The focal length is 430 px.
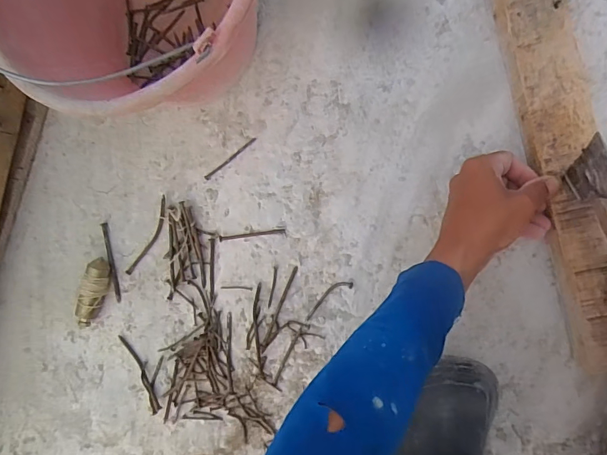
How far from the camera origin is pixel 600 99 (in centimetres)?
43.1

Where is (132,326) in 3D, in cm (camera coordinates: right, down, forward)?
(-20.3, 11.8, 51.2)

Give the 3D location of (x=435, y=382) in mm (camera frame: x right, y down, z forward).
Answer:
(130, 153, 420)

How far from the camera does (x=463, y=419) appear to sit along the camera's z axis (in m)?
0.414

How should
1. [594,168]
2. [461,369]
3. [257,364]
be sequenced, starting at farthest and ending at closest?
[257,364]
[461,369]
[594,168]

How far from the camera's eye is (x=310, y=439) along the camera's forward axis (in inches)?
10.83

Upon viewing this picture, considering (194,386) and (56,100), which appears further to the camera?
(194,386)

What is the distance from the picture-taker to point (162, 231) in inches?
19.73

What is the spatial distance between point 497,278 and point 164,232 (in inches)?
14.64

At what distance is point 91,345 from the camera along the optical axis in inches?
20.33

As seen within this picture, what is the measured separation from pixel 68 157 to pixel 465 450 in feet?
1.764

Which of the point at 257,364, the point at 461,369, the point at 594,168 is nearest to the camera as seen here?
the point at 594,168

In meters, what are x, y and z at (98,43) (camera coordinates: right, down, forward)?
(-0.223, -0.201, 0.470)

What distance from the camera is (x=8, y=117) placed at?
474 mm

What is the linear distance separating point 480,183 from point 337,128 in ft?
0.552

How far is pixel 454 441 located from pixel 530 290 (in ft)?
0.560

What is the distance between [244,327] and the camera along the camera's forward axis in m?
0.486

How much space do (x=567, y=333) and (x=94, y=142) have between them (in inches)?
22.24

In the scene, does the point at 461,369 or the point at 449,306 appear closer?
the point at 449,306

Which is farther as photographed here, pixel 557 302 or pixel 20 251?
pixel 20 251

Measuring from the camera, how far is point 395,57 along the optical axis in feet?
1.514

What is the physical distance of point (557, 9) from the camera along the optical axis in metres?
0.401

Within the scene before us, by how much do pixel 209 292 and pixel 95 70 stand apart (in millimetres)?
270
